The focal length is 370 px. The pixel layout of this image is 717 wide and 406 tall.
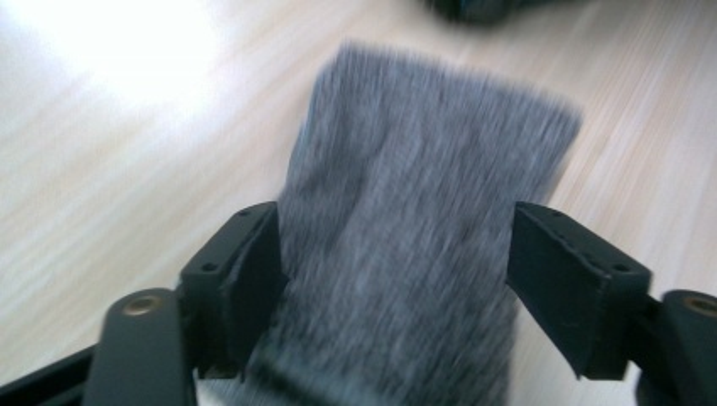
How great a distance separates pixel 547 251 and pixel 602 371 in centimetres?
2.5

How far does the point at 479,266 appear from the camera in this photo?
12.0 cm

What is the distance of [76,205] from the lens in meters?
0.144

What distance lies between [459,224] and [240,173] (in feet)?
0.294

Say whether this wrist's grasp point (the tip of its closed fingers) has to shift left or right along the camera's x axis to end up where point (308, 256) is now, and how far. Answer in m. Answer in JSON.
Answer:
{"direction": "left", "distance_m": 0.027}

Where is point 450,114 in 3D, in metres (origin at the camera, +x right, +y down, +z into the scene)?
(0.042, -0.039, 0.164)

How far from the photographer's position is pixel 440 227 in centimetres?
12.9

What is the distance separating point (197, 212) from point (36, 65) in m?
0.123

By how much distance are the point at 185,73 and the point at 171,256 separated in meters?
0.095

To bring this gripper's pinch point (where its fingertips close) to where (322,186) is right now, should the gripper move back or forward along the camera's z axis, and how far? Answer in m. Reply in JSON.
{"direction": "forward", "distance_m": 0.026}

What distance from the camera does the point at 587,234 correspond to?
0.080 m

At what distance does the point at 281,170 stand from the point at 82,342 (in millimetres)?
91

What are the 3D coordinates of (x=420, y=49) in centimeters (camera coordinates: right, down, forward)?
(3.3, -7.9, 18.9)

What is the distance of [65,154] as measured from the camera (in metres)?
0.155

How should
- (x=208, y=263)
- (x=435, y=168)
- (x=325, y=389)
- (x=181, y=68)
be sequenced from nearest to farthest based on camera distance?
(x=208, y=263), (x=325, y=389), (x=435, y=168), (x=181, y=68)

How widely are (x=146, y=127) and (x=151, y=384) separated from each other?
0.146 meters

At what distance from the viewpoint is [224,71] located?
17.9 cm

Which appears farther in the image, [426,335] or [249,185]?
[249,185]

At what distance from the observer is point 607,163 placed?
6.24 inches

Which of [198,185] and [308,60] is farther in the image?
[308,60]

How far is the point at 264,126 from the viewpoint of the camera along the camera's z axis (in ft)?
0.539

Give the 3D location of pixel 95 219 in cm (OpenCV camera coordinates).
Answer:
(-10.2, 0.7, 14.1)

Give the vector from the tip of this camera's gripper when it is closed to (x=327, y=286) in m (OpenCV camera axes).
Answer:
(-0.020, 0.020, 0.002)

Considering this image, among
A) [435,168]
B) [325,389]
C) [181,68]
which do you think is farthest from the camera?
[181,68]

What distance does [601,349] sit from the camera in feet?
0.221

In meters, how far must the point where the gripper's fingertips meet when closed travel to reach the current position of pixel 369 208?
0.024

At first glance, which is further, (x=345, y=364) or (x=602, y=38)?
(x=602, y=38)
